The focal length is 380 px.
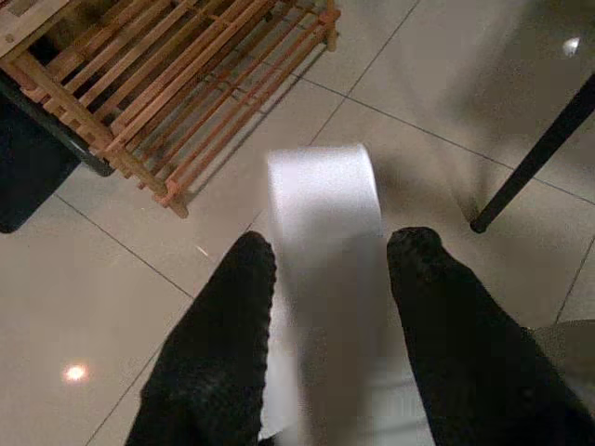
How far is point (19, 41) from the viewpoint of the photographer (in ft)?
1.220

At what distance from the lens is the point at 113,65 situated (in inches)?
23.98

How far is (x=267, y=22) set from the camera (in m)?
0.922

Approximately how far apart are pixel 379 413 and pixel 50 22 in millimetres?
476

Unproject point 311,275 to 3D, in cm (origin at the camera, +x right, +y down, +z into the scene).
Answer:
(0.3, 1.5, 10.3)

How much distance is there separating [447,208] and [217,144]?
47.6cm

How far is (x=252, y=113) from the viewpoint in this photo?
82.9 cm

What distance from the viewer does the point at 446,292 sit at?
0.070 meters

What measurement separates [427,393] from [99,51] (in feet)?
2.409

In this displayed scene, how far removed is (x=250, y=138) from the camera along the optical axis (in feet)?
2.709

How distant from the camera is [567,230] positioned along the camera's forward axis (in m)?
0.633

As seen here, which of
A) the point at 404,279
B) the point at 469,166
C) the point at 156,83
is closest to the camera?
the point at 404,279

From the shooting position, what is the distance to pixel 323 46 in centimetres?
89.2

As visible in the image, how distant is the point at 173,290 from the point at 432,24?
0.824m

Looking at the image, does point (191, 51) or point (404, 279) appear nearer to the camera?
point (404, 279)

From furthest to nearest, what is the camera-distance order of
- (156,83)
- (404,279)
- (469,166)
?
1. (469,166)
2. (156,83)
3. (404,279)

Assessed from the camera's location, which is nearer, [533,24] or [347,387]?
[347,387]

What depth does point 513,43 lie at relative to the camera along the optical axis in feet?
2.700

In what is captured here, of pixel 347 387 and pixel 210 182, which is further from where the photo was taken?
pixel 210 182

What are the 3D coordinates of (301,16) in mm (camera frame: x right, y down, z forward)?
(3, -477, 868)

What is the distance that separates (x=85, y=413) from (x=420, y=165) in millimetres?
767

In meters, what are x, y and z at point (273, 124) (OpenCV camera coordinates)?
(-0.059, -0.216, 0.832)
